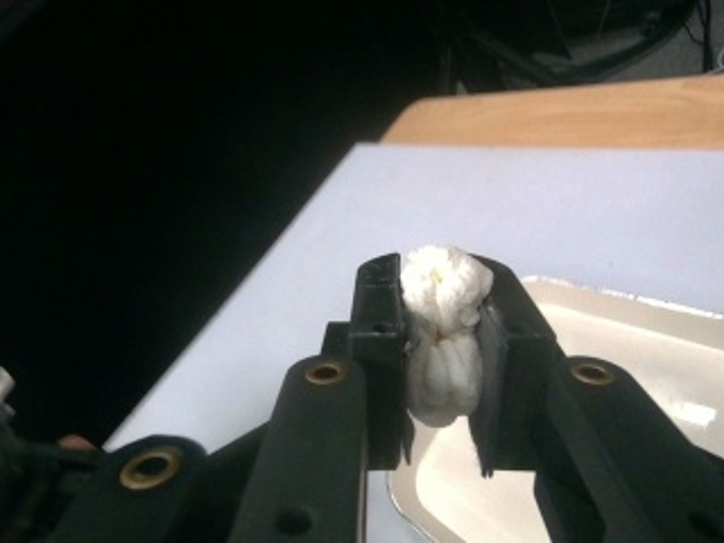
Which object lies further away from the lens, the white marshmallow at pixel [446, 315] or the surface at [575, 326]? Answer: The surface at [575, 326] is more distant.
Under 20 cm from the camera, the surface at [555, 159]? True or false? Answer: False.
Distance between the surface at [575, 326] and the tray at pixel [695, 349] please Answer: Approximately 5.8 cm.
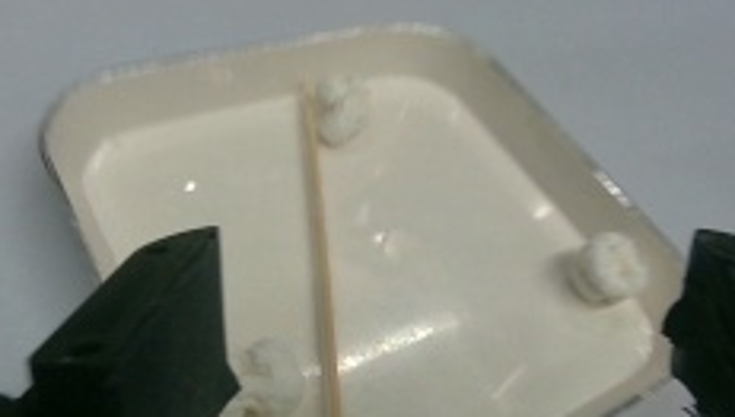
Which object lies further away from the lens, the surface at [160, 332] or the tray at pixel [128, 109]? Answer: The tray at pixel [128, 109] is more distant.
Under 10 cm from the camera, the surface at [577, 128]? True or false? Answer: False.
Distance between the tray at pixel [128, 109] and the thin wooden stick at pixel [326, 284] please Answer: Approximately 8.0 cm.
